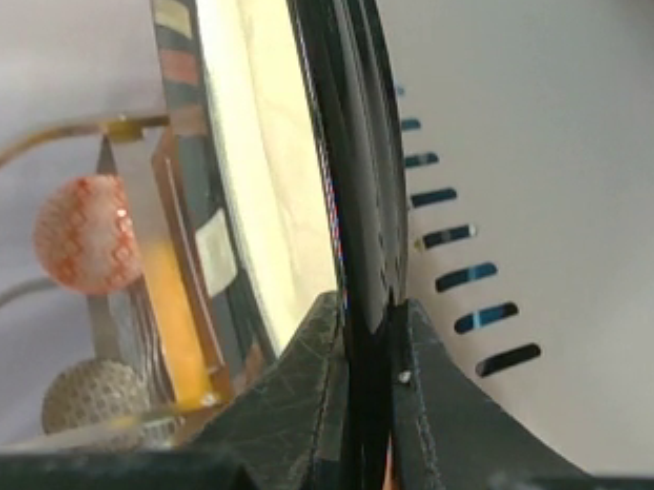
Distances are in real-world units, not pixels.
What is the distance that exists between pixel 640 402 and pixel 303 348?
0.174 m

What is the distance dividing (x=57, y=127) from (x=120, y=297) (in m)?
0.367

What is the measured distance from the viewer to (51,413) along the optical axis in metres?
0.931

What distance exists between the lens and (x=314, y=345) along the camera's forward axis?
11.5 centimetres

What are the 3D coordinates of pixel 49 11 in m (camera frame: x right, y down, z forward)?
(-0.212, -0.179, 0.637)

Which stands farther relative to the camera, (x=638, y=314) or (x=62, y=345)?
(x=62, y=345)

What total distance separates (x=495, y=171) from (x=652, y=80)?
69 mm

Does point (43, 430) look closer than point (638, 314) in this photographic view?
No

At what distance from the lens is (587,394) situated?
24.7cm

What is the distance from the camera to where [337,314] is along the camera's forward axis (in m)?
0.127

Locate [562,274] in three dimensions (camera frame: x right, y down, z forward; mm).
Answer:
(70, 9, 242)

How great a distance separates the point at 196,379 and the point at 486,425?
613 mm

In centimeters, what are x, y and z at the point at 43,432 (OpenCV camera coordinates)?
(-33.6, 22.2, 101.4)

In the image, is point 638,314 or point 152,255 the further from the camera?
point 152,255

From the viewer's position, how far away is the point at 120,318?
1.039 meters

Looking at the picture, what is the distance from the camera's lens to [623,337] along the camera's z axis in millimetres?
249

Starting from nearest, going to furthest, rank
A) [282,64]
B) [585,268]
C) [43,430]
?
[282,64] < [585,268] < [43,430]

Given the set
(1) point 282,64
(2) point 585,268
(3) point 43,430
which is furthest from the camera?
(3) point 43,430

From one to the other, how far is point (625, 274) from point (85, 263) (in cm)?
65.0

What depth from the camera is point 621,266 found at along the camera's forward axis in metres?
0.251

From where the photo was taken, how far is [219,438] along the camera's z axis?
8.5cm

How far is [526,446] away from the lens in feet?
0.266
